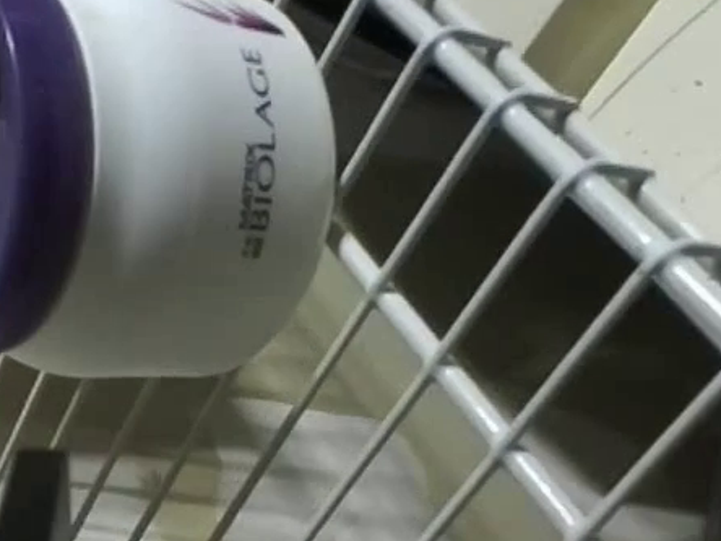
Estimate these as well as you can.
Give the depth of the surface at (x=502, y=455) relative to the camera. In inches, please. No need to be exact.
Looks like 10 in.

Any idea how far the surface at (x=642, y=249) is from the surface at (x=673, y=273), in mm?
8 mm or so.

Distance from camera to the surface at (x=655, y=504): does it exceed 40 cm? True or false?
True

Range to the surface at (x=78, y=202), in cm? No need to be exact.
That's 25 cm.

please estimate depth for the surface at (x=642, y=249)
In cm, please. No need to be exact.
24 cm.

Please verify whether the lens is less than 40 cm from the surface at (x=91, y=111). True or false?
True

